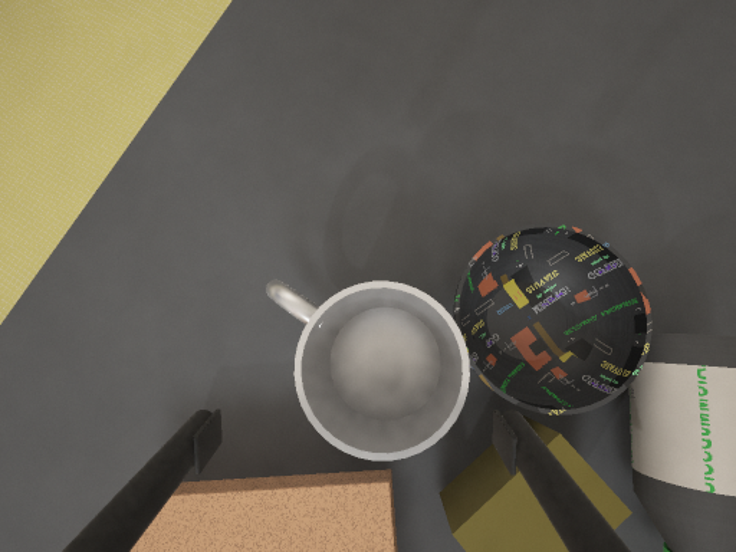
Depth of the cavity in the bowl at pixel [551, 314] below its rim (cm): 4
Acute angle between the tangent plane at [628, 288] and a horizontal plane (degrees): 81
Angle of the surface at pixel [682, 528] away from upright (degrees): 33
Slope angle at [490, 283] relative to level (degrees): 43
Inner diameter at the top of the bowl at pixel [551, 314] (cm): 10
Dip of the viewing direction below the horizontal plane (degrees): 79
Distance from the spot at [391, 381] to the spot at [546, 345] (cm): 10
